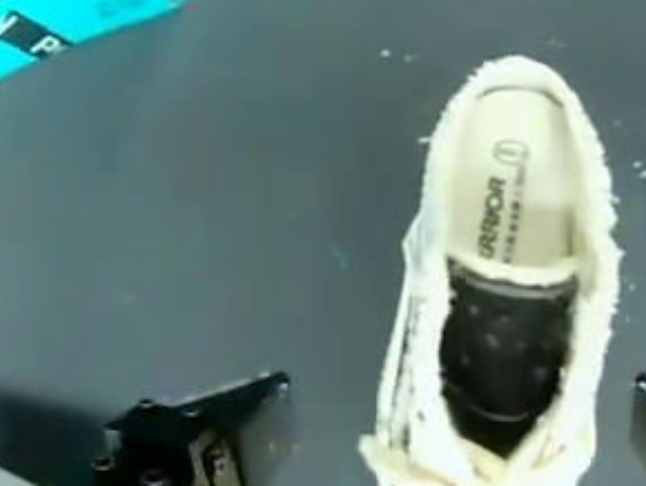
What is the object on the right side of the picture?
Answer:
A white shoe
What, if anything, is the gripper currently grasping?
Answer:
Nothing visible
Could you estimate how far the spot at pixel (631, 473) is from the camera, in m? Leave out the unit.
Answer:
0.196
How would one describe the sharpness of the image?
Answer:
Somewhat blurry
